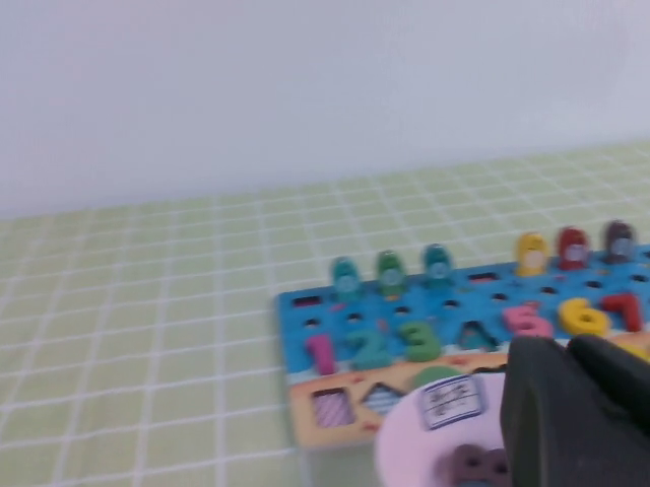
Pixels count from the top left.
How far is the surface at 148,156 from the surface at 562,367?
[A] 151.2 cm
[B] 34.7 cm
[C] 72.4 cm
C
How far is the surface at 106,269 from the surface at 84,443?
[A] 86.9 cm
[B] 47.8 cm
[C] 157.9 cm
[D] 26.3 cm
D
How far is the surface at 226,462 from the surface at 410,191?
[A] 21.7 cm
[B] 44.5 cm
B
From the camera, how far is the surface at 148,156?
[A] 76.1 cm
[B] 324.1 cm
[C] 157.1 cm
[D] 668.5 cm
A
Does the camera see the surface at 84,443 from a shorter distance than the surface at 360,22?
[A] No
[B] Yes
B
